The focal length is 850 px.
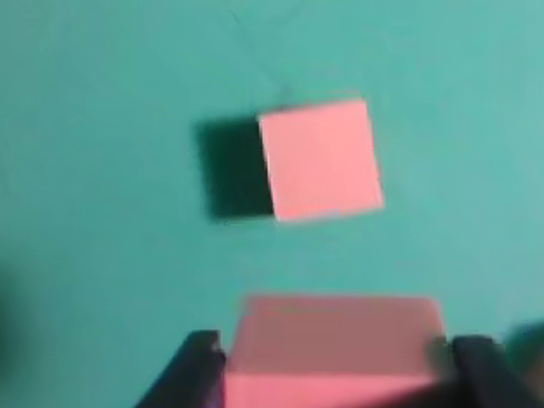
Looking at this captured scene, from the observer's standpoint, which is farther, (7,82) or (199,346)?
(7,82)

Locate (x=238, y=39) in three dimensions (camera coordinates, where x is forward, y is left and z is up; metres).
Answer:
(0.264, 0.010, 0.051)

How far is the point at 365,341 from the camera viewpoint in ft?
0.38

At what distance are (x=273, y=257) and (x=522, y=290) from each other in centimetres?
7.9

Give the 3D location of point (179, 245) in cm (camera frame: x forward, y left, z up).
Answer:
(26.8, 2.8, -1.3)

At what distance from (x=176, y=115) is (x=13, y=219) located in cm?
5.8

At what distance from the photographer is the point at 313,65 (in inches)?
10.35

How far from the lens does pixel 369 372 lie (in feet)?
0.35

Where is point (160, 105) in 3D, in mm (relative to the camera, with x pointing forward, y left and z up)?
(266, 34, 31)

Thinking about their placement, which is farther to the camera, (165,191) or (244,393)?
(165,191)

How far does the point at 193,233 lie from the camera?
0.877ft

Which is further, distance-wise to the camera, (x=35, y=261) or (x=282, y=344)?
(x=35, y=261)

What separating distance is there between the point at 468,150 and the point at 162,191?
96 mm

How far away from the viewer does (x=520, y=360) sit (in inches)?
10.42

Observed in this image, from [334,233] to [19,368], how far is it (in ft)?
0.34

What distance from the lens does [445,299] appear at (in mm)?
266

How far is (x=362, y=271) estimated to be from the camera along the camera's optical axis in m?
0.27

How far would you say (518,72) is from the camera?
261mm

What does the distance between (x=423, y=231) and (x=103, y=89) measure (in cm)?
10.8

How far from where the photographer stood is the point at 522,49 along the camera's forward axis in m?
0.26

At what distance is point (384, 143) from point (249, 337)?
0.16 meters
